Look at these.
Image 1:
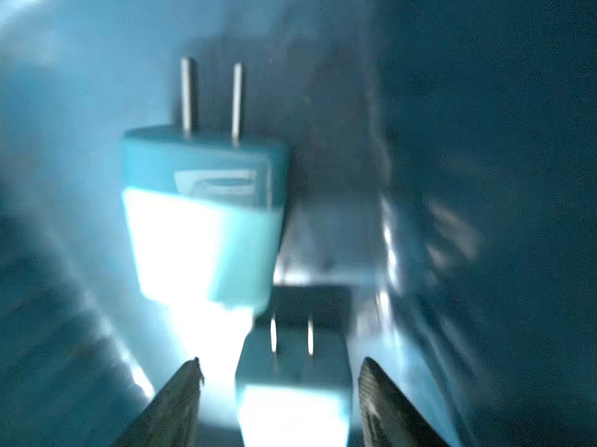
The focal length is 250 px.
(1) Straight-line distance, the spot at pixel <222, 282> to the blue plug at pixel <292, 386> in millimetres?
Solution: 44
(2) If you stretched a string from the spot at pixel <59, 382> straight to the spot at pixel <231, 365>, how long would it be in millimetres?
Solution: 73
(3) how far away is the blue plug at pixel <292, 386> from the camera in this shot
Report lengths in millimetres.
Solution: 86
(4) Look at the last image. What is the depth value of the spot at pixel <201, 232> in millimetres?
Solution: 64
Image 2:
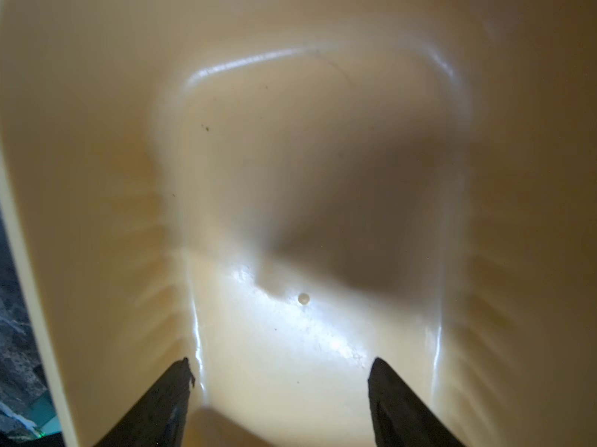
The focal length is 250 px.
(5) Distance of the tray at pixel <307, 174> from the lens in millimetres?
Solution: 120
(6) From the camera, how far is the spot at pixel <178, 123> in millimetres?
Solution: 121
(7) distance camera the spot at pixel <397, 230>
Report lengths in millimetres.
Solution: 119
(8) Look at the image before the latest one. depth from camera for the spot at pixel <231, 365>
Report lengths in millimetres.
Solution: 121
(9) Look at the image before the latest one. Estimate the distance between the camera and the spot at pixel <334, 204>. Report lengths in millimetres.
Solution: 93
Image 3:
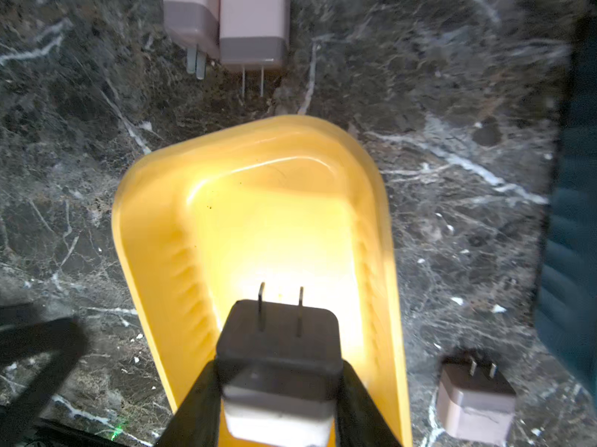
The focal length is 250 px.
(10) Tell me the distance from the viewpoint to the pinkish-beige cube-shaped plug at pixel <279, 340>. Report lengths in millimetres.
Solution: 78
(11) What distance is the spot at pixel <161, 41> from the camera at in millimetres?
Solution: 181
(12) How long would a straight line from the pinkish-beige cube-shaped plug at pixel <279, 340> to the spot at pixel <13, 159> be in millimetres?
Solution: 318
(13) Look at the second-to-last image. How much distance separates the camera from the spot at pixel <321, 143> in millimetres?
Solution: 117
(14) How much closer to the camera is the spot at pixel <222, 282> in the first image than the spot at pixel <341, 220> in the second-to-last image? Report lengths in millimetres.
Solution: 53
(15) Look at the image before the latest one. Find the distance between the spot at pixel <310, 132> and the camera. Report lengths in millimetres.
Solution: 116
